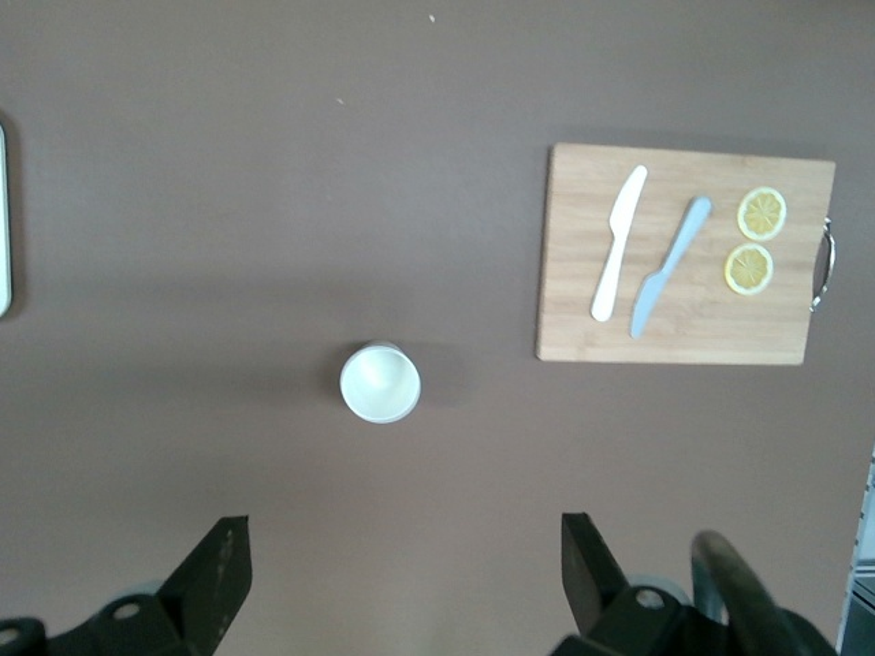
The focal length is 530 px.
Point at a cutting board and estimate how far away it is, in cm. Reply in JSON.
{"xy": [703, 324], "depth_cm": 62.2}
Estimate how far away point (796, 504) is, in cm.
68.9
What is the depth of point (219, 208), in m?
0.555
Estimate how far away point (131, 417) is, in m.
0.585
